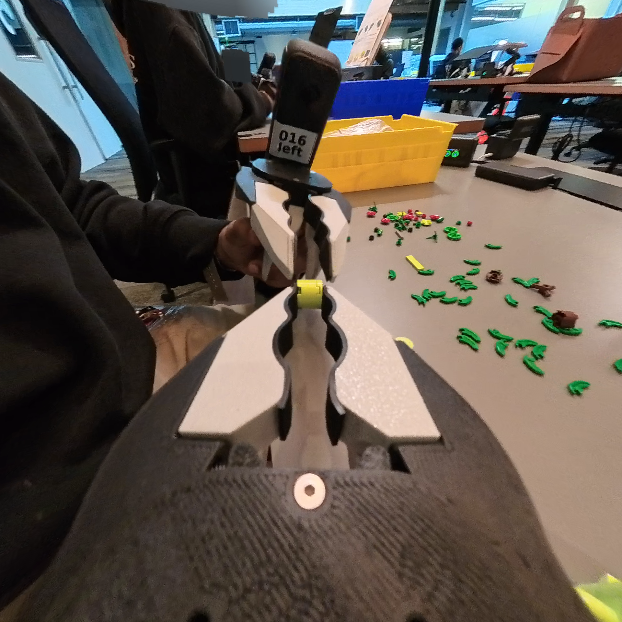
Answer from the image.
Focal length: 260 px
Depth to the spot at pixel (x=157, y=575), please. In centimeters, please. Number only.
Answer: 4
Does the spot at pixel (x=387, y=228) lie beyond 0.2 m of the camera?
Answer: yes
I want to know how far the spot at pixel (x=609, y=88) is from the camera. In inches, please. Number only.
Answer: 51
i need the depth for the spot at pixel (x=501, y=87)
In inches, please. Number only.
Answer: 76
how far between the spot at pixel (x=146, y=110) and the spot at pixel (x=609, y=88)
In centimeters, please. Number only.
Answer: 209
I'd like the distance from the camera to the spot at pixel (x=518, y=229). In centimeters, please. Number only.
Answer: 39
